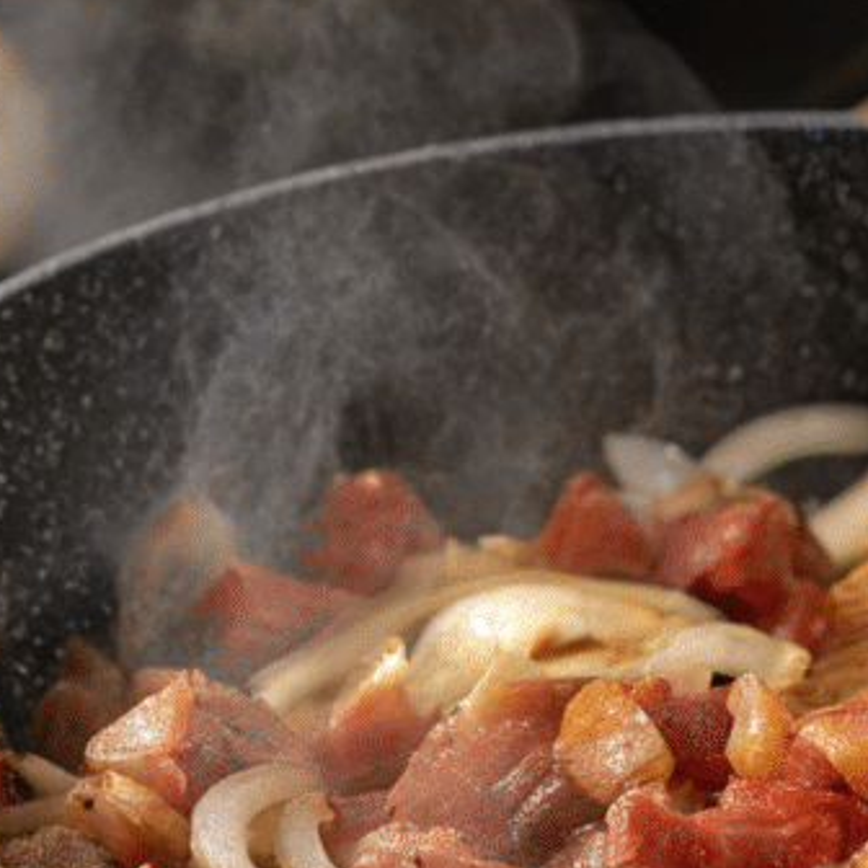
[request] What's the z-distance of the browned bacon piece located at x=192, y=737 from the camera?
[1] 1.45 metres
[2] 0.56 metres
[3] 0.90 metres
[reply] [2]
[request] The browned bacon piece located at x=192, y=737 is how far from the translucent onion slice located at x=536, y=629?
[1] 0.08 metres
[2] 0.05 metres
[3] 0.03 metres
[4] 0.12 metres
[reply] [2]
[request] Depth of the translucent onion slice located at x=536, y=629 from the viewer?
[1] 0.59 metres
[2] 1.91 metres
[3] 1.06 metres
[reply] [1]
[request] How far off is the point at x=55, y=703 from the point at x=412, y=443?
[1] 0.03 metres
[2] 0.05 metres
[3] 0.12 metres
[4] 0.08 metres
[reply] [4]
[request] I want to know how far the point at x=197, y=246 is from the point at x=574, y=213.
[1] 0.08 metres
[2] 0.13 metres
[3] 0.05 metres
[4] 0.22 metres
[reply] [3]
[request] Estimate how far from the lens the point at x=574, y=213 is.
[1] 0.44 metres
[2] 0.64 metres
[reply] [2]
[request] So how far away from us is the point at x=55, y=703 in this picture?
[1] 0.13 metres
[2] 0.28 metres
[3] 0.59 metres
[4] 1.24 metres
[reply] [3]
